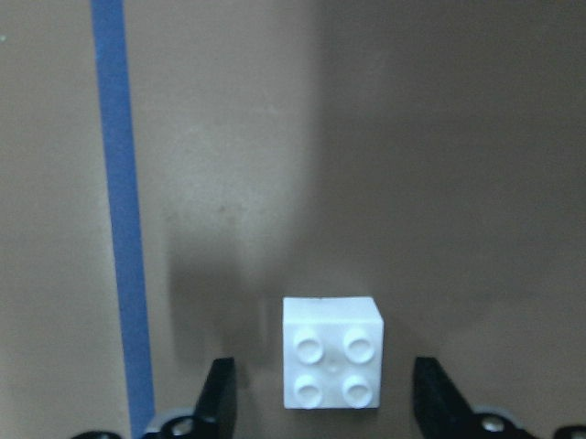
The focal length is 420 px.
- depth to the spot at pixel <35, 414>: 16.5 cm
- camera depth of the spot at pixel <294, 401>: 14.4 cm
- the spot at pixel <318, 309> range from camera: 14.7 cm
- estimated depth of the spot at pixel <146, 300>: 15.5 cm
